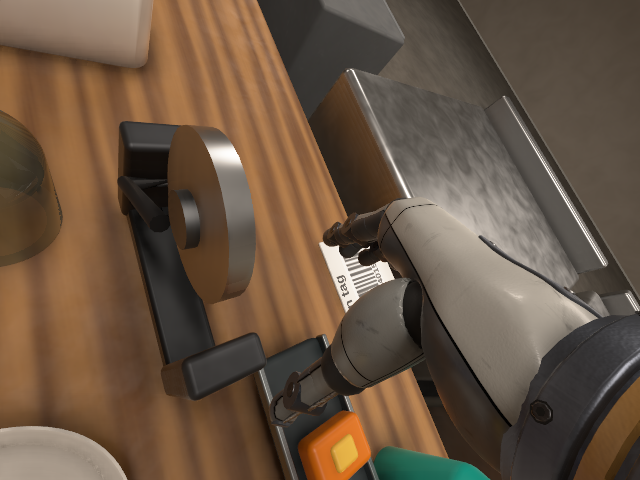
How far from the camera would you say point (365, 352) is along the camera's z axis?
0.10 meters

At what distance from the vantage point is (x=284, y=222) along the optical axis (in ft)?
1.52

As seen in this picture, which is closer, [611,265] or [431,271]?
[431,271]

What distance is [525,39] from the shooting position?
18.098 feet

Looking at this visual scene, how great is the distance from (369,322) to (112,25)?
18.74 inches

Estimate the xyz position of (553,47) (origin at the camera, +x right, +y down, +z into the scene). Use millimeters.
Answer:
(4209, -3470, 5231)

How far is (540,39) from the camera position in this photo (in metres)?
5.35

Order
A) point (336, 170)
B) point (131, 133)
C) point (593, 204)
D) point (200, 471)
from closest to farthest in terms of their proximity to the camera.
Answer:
point (131, 133), point (200, 471), point (336, 170), point (593, 204)

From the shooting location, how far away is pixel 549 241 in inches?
34.81

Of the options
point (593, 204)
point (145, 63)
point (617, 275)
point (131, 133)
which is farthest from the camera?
point (593, 204)

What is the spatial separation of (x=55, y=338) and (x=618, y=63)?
730.6cm

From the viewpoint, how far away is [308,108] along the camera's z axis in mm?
1522

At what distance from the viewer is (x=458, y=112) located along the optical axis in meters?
0.88

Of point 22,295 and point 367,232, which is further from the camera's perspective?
point 22,295

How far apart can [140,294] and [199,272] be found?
6.61 inches

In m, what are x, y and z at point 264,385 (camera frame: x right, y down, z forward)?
(-0.058, 0.152, 0.304)

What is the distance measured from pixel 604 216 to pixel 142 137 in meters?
7.05

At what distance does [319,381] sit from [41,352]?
0.29m

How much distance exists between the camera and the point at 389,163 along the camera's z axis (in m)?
0.58

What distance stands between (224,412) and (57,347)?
0.17m

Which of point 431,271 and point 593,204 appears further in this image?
point 593,204

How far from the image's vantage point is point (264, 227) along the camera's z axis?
0.44 m

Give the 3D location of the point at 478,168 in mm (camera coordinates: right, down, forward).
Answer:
(436, -197, 798)
